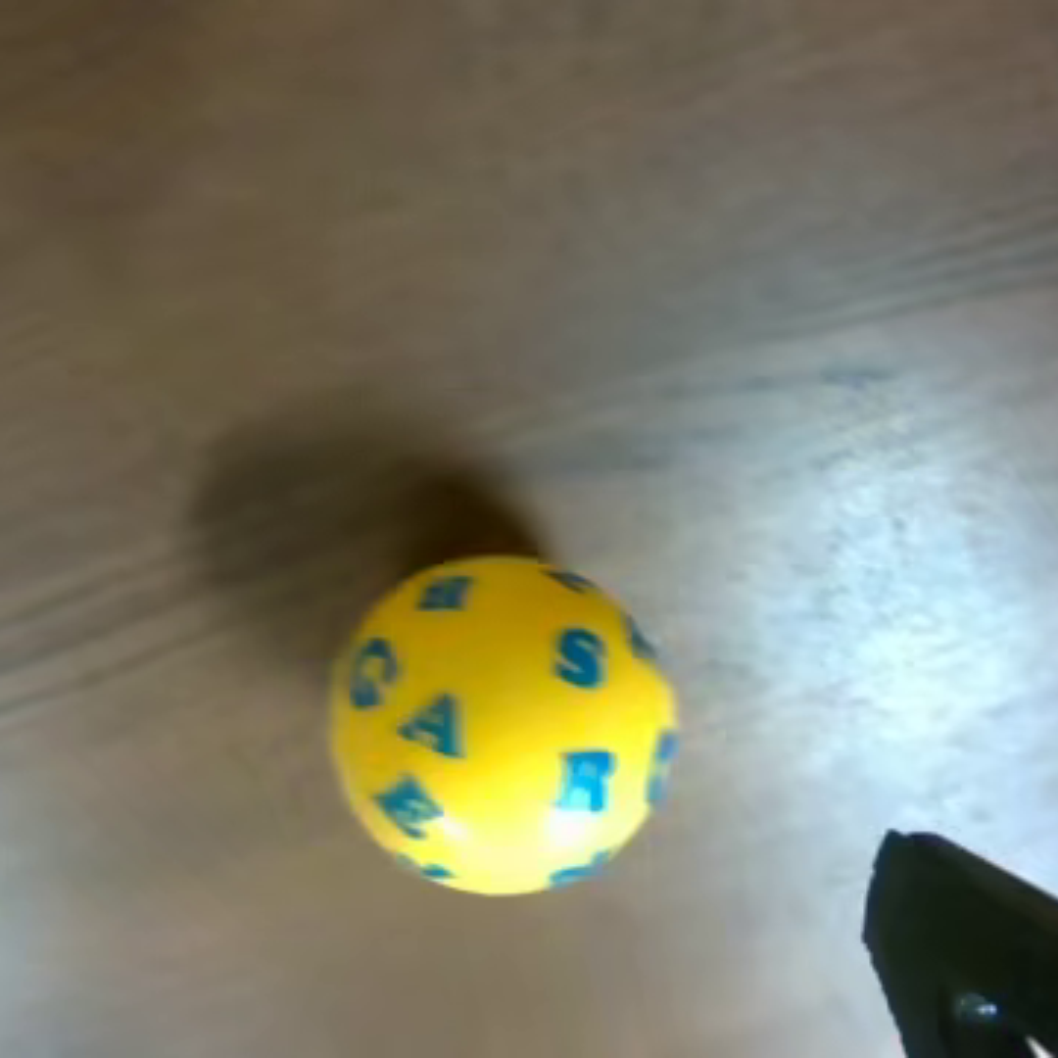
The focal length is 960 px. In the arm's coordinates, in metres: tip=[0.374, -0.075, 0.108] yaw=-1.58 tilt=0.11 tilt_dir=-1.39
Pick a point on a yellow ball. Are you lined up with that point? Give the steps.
Yellow ball: at (506, 730)
Spot straight below the gripper: (381, 472)
Error right in the picture: about 0.017 m
Error up in the picture: about -0.024 m
Picture right, in the arm's axes = (cos(yaw), sin(yaw)) = (cos(-1.58), sin(-1.58)) = (-0.009, -1.000)
Picture up, in the arm's axes = (-sin(yaw), cos(yaw)) = (1.000, -0.009)
Move = error right * picture right + error up * picture up = 0.017 * (-0.009, -1.000) + (-0.024) * (1.000, -0.009) = (-0.024, -0.017) m
Goal = tip + move = (0.374, -0.075) + (-0.024, -0.017) = (0.350, -0.092) m
Distance to move = sqrt((-0.024)^2 + (-0.017)^2) = 0.029 m
Lined up (within 0.02 m)? 0.029 >= 0.02, so no
